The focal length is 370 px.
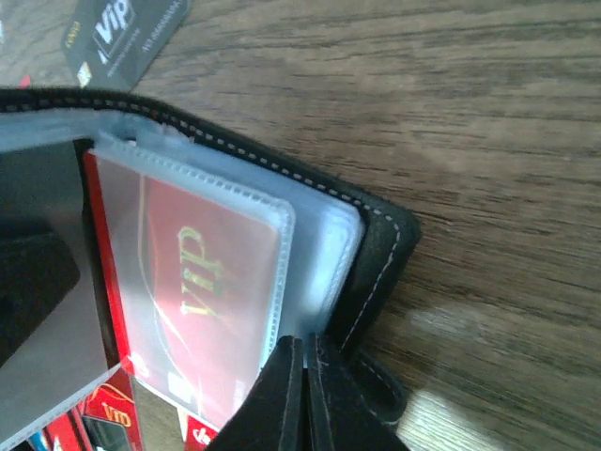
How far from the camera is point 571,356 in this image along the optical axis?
74 mm

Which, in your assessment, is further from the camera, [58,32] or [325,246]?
[58,32]

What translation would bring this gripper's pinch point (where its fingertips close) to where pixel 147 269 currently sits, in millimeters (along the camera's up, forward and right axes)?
(23, 3, -42)

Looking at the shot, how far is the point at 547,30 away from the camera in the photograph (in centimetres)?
6.8

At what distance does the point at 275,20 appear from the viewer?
0.340 ft

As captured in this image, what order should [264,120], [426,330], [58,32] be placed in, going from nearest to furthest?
1. [426,330]
2. [264,120]
3. [58,32]

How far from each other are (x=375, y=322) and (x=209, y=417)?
64 millimetres

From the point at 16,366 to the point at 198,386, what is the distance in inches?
1.88

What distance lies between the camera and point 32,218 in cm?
8.5

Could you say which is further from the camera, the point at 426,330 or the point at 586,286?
the point at 426,330

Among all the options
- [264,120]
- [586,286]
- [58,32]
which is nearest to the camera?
[586,286]

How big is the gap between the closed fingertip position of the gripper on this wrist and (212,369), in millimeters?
28

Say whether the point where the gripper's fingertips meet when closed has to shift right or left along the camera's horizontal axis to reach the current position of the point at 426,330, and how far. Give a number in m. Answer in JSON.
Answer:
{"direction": "right", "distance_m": 0.030}

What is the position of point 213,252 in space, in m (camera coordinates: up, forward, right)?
(-0.006, 0.084, -0.019)

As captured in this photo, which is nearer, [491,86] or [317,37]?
[491,86]

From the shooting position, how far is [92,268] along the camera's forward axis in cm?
10.4

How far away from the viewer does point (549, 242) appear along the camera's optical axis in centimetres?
7.3

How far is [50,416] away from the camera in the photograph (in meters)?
0.11

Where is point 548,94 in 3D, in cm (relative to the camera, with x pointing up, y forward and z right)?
(2.5, 6.9, 4.8)

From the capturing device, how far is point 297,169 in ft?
0.27

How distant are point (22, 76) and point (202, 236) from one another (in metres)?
0.21

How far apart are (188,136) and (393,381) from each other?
0.08m

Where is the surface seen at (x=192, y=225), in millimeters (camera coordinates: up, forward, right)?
(0, 83, -24)

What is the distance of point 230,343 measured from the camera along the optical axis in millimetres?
95

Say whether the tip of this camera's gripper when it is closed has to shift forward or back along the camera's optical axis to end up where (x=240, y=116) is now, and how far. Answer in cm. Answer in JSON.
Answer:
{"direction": "forward", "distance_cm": 2.2}

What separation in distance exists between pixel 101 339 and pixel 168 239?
0.176 feet

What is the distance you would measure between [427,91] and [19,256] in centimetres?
10.0
